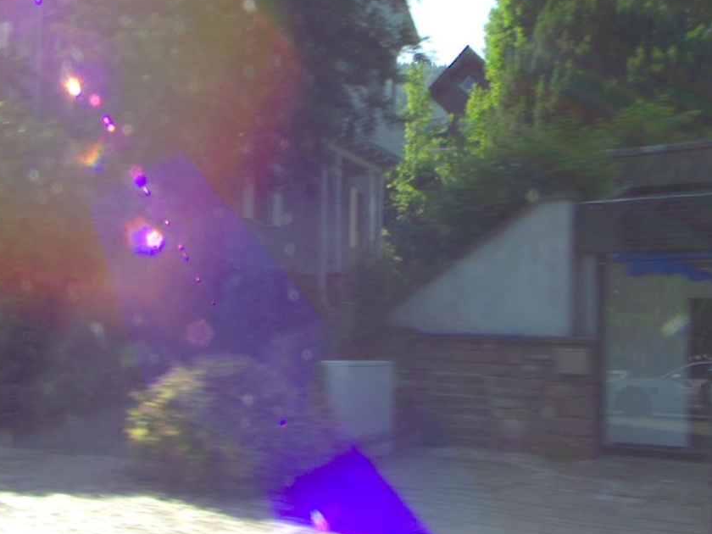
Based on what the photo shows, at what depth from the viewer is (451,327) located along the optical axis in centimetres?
1160

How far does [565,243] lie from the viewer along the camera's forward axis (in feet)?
36.4

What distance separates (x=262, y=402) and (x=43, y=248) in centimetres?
508

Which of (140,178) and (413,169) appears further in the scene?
(413,169)

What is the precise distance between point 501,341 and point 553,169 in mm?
2431

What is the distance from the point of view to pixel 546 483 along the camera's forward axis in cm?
876

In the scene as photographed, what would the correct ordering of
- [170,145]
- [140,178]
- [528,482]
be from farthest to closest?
[170,145] → [140,178] → [528,482]

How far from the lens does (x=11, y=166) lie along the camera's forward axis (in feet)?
36.8

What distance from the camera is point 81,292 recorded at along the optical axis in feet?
37.7

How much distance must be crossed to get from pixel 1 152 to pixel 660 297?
372 inches

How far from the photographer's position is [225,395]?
7529 mm

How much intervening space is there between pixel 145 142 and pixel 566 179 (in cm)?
738

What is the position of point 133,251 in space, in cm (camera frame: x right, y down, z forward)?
(-336, -24, 1228)

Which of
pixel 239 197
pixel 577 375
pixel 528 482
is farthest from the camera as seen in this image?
pixel 239 197

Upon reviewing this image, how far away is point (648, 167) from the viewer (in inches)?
555

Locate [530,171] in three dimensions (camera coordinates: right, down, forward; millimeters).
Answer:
(2240, -1201, 11671)

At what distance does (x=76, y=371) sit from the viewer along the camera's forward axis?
449 inches

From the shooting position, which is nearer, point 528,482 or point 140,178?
point 528,482

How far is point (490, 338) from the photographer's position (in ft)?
36.0

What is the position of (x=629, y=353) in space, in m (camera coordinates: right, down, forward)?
(3.71, 1.19, 12.27)

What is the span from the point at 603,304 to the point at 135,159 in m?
7.75

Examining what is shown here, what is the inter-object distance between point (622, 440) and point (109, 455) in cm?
718

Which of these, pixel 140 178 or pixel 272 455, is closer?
pixel 272 455
